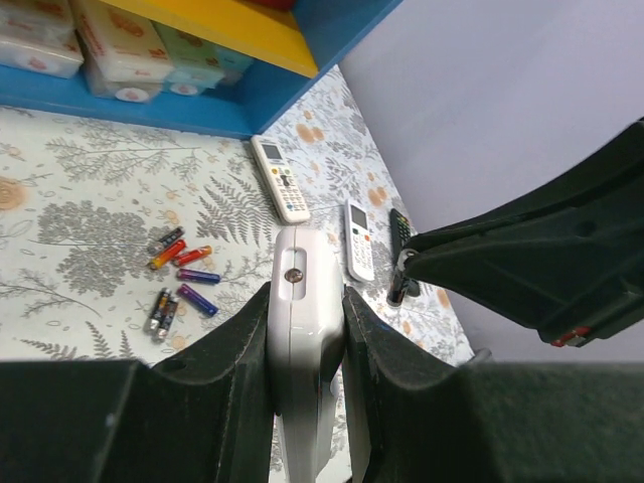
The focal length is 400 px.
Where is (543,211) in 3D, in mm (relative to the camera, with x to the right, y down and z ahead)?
(109, -16, 186)

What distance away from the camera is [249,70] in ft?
1.75

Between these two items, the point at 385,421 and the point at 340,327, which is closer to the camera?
the point at 385,421

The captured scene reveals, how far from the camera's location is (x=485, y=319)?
805 millimetres

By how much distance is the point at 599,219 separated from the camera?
0.550ft

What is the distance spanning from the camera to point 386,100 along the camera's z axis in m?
0.89

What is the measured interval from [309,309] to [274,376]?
0.069ft

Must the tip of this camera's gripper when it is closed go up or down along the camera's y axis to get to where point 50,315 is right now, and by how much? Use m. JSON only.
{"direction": "down", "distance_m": 0.035}

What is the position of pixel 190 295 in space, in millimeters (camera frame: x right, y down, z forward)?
(-117, 48, 375)

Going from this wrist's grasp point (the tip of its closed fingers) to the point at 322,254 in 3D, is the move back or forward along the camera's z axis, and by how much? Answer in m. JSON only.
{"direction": "back", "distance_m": 0.035}

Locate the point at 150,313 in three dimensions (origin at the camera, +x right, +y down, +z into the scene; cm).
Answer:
(-14.4, 6.0, 34.7)

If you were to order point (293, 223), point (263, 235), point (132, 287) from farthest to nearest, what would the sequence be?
point (293, 223)
point (263, 235)
point (132, 287)

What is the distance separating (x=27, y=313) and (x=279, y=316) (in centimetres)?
27.1

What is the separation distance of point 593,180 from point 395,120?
748mm

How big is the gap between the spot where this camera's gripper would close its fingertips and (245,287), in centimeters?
29.8

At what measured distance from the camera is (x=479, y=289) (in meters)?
0.20

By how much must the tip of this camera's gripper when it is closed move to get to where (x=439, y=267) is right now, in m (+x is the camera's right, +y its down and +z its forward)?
(0.064, -0.007, 0.048)

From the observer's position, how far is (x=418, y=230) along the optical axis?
86.8cm

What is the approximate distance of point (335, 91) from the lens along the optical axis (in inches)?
32.90

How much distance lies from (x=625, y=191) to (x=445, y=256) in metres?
0.08

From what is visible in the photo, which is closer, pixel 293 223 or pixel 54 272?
pixel 54 272

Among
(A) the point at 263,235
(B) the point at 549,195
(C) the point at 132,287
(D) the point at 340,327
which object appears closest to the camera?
(D) the point at 340,327

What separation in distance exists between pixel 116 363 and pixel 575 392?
3.9 centimetres

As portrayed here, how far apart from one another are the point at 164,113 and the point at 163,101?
0.66 inches

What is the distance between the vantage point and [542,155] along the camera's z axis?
70.7 centimetres

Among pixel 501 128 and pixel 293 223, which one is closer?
pixel 293 223

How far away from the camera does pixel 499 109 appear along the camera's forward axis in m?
0.74
